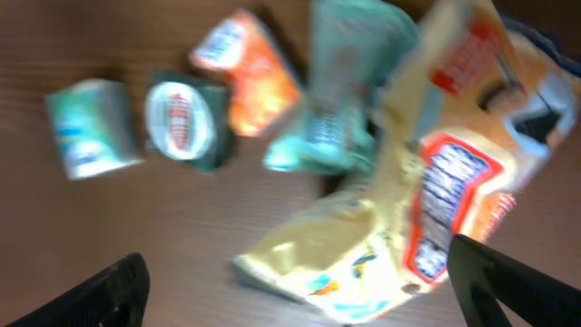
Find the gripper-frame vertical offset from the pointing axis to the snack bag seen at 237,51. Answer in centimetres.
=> Go 5.7 centimetres up.
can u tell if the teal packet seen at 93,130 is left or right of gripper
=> Easy: left.
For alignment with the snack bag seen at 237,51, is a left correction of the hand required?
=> yep
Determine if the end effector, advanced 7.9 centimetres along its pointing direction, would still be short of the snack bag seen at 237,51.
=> yep
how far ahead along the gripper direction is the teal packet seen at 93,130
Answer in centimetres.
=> 15.1 centimetres along the approach axis.
